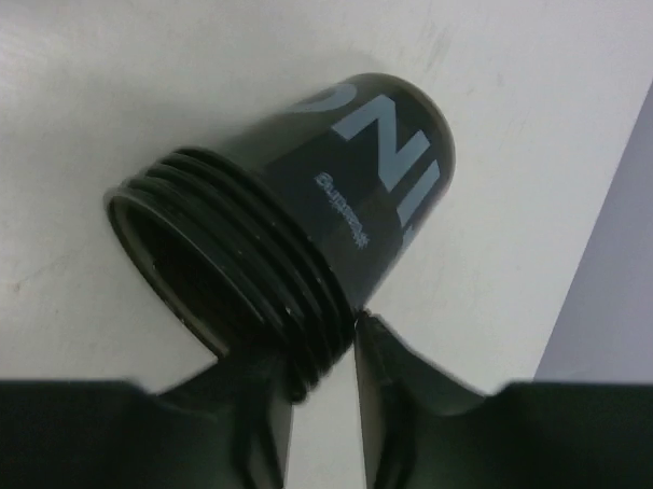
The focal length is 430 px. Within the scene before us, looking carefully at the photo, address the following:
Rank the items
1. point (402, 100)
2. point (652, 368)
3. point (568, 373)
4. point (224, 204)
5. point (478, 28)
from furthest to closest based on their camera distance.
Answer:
point (568, 373) → point (652, 368) → point (478, 28) → point (402, 100) → point (224, 204)

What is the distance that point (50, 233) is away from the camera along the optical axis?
15.6cm

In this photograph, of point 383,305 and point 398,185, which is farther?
point 383,305

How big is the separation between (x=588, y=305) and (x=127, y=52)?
17.34 inches

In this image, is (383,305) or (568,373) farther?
(568,373)

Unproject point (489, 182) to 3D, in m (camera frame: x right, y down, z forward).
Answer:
(0.109, -0.041, 0.282)

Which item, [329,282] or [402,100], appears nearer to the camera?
[329,282]

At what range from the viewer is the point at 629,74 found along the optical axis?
34.3 centimetres

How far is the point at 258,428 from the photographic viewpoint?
0.237ft

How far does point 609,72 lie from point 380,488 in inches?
14.58

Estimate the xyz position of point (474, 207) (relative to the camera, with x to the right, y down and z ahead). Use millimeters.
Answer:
(98, -25, 280)

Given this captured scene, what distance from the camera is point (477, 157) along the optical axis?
0.269 m

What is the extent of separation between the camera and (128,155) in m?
0.163

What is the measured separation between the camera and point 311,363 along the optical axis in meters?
0.117

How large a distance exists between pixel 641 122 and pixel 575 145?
136 millimetres

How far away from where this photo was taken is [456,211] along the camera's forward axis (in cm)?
27.2

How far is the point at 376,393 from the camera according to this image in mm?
81

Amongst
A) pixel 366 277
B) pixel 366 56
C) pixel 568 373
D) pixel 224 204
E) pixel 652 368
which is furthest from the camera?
pixel 568 373

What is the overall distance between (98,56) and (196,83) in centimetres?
3.5

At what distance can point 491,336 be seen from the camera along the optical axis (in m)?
0.334

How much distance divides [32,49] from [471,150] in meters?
0.226

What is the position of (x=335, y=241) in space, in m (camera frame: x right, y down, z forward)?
(0.003, -0.001, 0.120)
